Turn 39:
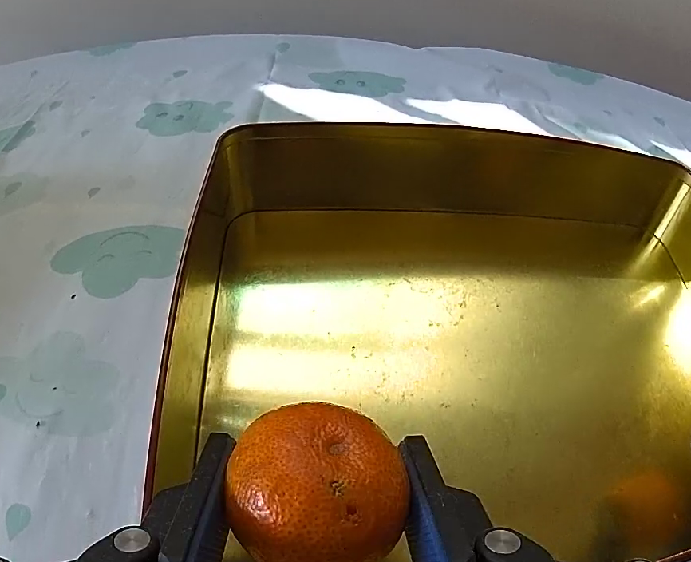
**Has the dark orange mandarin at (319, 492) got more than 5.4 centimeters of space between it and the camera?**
yes

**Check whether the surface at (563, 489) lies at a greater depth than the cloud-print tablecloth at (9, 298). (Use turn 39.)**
no

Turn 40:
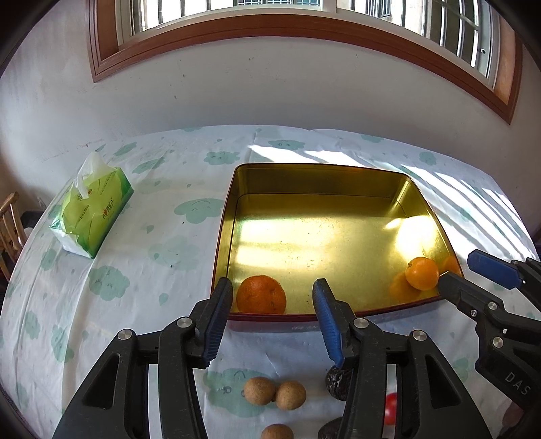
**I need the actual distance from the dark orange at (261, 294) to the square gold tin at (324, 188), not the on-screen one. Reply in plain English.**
Roughly 17.4 centimeters.

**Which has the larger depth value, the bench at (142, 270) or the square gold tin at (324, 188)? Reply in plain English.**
The square gold tin is deeper.

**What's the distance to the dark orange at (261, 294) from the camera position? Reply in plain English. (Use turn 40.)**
The camera is 15.1 centimeters from the dark orange at (261, 294).

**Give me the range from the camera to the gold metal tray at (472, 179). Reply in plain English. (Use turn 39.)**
Its depth is about 22.2 centimeters.

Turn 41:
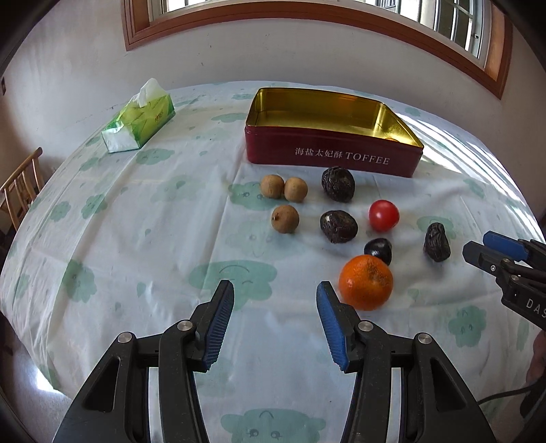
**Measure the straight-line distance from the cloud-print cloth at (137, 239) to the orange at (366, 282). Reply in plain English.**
I'd say 21.1 centimeters.

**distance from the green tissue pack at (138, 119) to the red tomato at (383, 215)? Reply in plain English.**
They're about 38.8 centimeters apart.

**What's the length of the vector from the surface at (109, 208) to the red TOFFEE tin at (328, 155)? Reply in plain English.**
Just about 28.5 centimeters.

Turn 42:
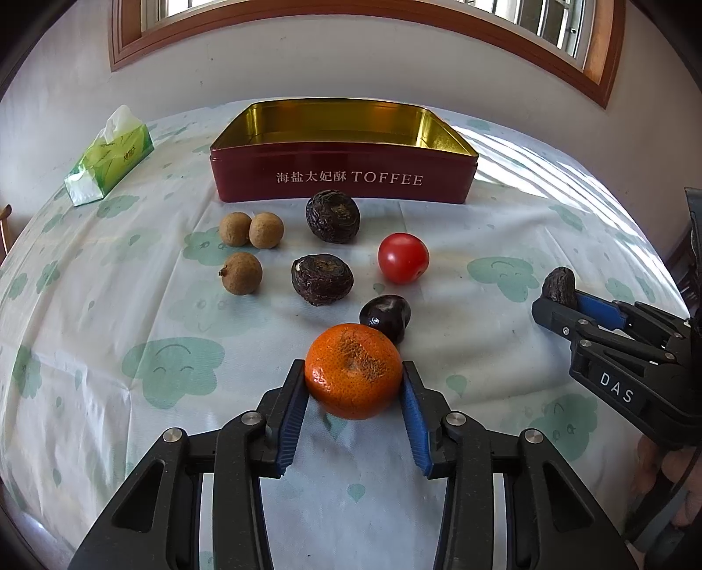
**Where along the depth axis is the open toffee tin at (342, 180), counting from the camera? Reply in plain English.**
Depth: 20.6 centimeters.

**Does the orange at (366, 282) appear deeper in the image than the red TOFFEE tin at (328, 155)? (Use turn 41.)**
no

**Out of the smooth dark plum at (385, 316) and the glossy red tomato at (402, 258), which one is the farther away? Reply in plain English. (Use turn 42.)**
It's the glossy red tomato.

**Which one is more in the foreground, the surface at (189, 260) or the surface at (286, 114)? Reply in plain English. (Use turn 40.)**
The surface at (189, 260) is closer to the camera.

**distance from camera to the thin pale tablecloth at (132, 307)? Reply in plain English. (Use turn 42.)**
Around 13.9 centimeters.

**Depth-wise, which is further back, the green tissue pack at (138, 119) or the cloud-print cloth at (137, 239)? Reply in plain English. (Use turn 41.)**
It would be the green tissue pack.

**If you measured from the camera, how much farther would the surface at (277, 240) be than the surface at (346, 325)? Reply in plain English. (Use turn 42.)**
by 5.6 centimeters

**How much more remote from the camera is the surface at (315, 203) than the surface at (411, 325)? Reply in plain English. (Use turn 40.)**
My estimate is 10.7 centimeters.

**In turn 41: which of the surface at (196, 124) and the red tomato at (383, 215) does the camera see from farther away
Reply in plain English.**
I think the surface at (196, 124).

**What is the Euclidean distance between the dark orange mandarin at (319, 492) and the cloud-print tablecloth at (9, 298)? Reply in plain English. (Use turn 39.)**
They're about 18.5 centimeters apart.

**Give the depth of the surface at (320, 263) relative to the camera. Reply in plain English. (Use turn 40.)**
21.0 centimeters from the camera.

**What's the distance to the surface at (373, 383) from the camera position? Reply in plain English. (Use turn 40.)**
Roughly 4.5 centimeters.

